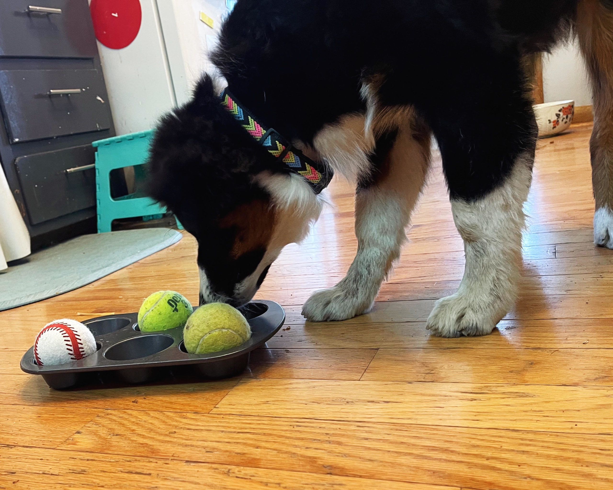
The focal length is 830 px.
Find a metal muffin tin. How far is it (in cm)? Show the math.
Position in the image: (156, 349)
Edge pixels: (22, 368), (277, 331)
Apparent size = sqrt((277 - 22)**2 + (368 - 331)**2) = 258 px
Physical size ~ 27.2 cm
Distance = focal length * physical size / apparent size = 830 * 27.2 / 258 = 87.5 cm
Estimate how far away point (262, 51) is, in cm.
87.9
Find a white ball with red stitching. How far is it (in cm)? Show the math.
Position in the image: (63, 343)
Edge pixels: (34, 349), (93, 335)
Apparent size = sqrt((93 - 34)**2 + (349 - 335)**2) = 61 px
Physical size ~ 6.3 cm
Distance = focal length * physical size / apparent size = 830 * 6.3 / 61 = 85.7 cm
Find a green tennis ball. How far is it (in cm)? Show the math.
Position in the image: (215, 329)
Edge pixels: (183, 335), (247, 322)
Apparent size = sqrt((247 - 183)**2 + (335 - 322)**2) = 65 px
Physical size ~ 6.6 cm
Distance = focal length * physical size / apparent size = 830 * 6.6 / 65 = 84.3 cm
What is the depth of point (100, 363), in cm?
84.8
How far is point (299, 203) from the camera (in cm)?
92.5
